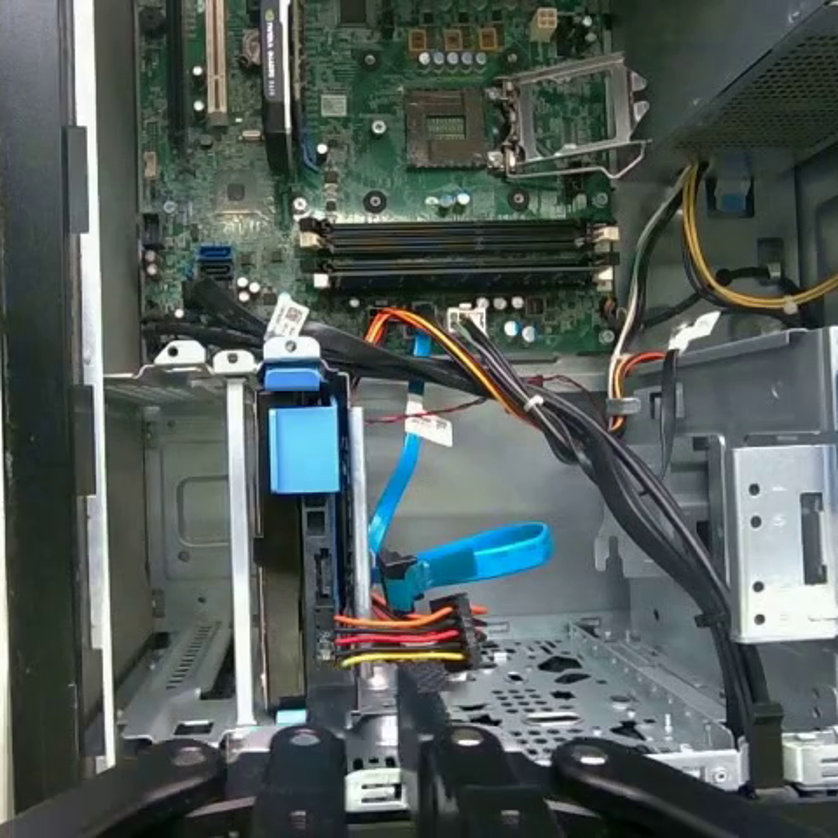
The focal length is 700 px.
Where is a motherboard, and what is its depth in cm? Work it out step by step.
Pixel: (358, 157)
Endpoints: (140, 177), (613, 177)
Size in the image = 613 - 140 = 473 px
Physical size ~ 24.4 cm
Distance from the camera = focal length * physical size / size in the image = 700 * 24.4 / 473 = 36.1 cm
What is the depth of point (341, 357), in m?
0.29
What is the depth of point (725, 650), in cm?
23.6
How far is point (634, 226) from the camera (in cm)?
36.9
